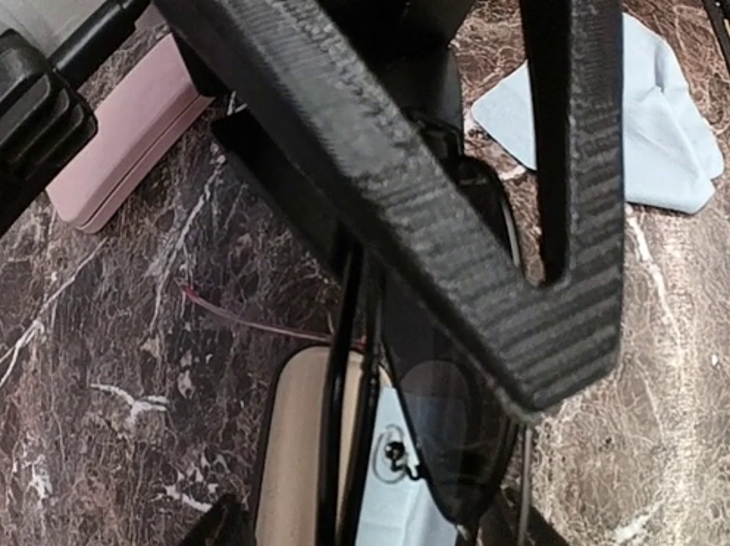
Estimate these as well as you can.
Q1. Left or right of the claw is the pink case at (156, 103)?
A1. left

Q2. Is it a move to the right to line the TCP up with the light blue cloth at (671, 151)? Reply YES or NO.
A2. YES

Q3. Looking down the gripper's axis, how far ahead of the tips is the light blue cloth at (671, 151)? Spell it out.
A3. seventeen centimetres

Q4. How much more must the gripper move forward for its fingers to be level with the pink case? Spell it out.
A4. twenty-eight centimetres

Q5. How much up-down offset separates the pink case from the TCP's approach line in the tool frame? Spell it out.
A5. up five centimetres

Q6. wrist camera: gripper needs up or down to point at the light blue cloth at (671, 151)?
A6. up

